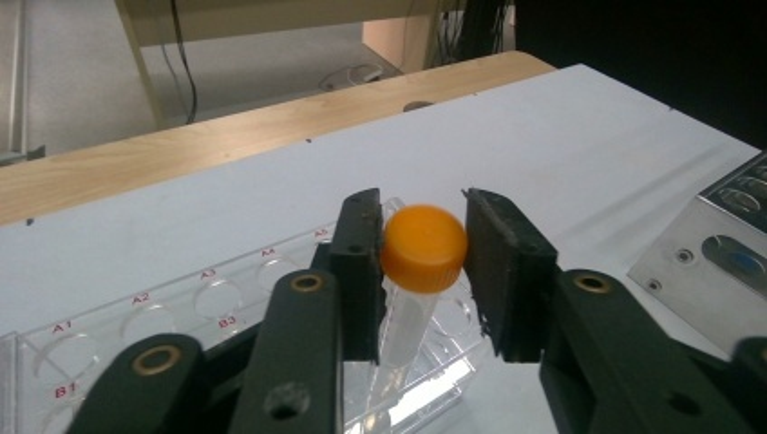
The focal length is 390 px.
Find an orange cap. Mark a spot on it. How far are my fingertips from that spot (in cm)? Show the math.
Where the fingertips would meet: pixel (418, 224), depth ≈ 11.2 cm
Orange cap: pixel (424, 235), depth ≈ 9.4 cm
Ahead = object depth − fingertip depth = 9.4 − 11.2 = -1.8 cm
Right of the fingertips ≈ 0.0 cm
Down from the fingertips ≈ 0.3 cm
Distance = √(ahead² + right² + down²) = √((-1.8)² + 0.0² + 0.3²) = 1.8 cm
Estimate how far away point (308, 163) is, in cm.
31.8
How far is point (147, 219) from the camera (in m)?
0.26
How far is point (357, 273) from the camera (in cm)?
7.7
